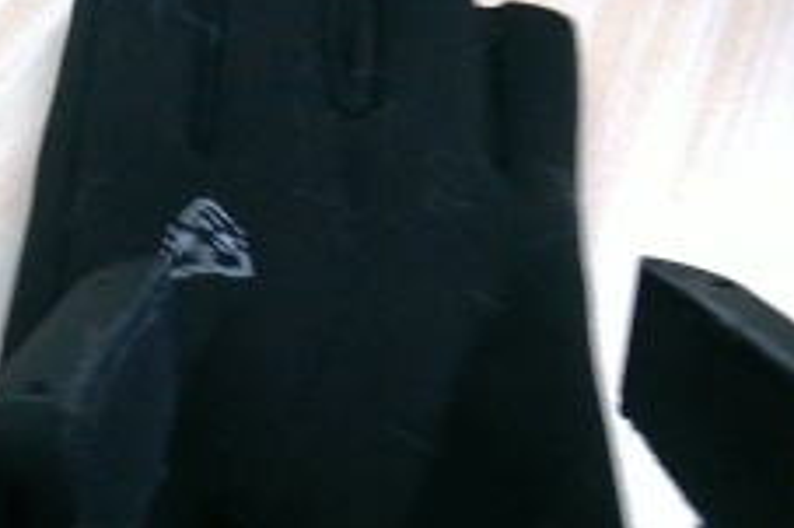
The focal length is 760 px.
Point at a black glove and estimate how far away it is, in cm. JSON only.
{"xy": [348, 194], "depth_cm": 15.5}
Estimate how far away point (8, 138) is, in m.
0.16
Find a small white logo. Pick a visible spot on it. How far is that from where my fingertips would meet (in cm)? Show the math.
Where the fingertips would meet: at (400, 312), depth ≈ 11.4 cm
Small white logo: at (208, 243), depth ≈ 14.5 cm
Ahead = object depth - fingertip depth = 14.5 - 11.4 = 3.1 cm
Right of the fingertips ≈ -3.4 cm
Down from the fingertips ≈ -1.1 cm
Straight-line distance = √(ahead² + right² + down²) = √(3.1² + (-3.4)² + (-1.1)²) = 4.7 cm
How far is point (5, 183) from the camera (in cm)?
15.9
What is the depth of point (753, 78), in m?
0.18
